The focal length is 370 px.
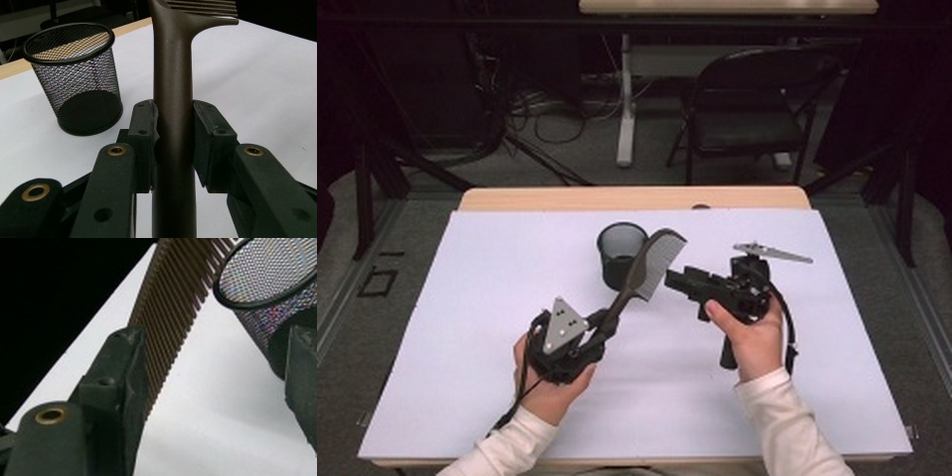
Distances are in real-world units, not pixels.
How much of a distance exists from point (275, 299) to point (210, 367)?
15.1cm

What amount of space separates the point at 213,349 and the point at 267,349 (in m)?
0.11

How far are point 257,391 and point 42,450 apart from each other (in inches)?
10.30

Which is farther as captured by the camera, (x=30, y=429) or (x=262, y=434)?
(x=262, y=434)

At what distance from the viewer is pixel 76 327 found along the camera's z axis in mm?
1352

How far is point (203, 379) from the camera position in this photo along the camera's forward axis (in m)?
0.35

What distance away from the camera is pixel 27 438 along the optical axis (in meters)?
0.07

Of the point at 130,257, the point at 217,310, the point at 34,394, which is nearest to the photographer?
the point at 217,310

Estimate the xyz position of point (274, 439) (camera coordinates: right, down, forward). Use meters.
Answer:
(0.086, 0.061, 0.268)

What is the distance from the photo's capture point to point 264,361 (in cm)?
31.9

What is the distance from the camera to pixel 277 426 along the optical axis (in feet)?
0.90

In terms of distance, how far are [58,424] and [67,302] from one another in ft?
4.25

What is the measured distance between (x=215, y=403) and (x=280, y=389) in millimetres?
60

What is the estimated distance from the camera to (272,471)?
25.5cm

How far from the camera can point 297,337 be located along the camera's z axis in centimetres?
9.2

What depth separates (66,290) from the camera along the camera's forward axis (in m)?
1.30

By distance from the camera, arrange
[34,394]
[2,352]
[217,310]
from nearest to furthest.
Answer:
[217,310], [34,394], [2,352]

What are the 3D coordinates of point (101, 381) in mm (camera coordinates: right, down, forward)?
(-12, 5, 78)

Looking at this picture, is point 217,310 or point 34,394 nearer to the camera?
point 217,310

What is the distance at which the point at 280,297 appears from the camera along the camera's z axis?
211mm

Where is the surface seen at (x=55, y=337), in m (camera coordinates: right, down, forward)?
(-0.356, -0.070, 1.306)

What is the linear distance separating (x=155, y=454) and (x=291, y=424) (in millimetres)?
125

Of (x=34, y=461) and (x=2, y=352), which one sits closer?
(x=34, y=461)
